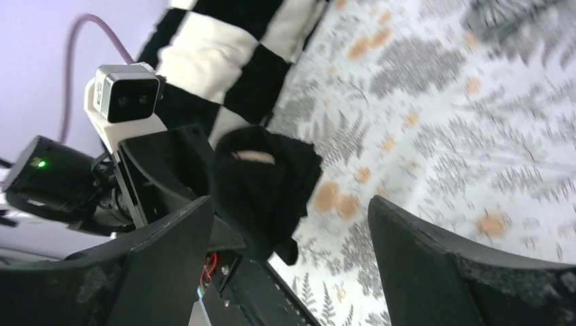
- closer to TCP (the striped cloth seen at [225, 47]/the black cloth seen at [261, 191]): The black cloth.
